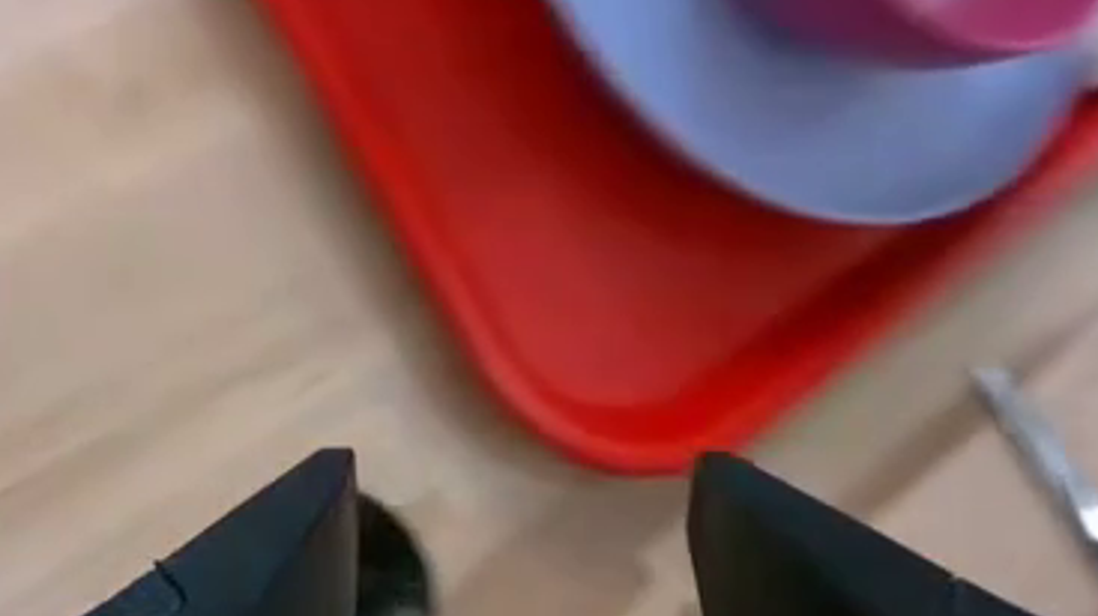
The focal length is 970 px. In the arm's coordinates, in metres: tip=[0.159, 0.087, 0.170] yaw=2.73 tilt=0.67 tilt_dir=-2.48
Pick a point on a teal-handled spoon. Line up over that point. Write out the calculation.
Teal-handled spoon: at (384, 593)
Going straight down, the gripper lands at: (262, 542)
Offset right in the picture ≈ 0.036 m
Offset up in the picture ≈ -0.014 m
Picture right, in the arm's axes = (cos(yaw), sin(yaw)) = (cos(2.73), sin(2.73)) = (-0.916, 0.400)
Picture up, in the arm's axes = (-sin(yaw), cos(yaw)) = (-0.400, -0.916)
Move = offset right × picture right + offset up × picture up = 0.036 × (-0.916, 0.400) + (-0.014) × (-0.400, -0.916) = (-0.027, 0.027) m
New position = tip + move = (0.159, 0.087) + (-0.027, 0.027) = (0.132, 0.114) m
Distance to move = √((-0.027)² + 0.027²) = 0.038 m
Lined up before moving (within 0.02 m)? 0.038 ≥ 0.02, so no
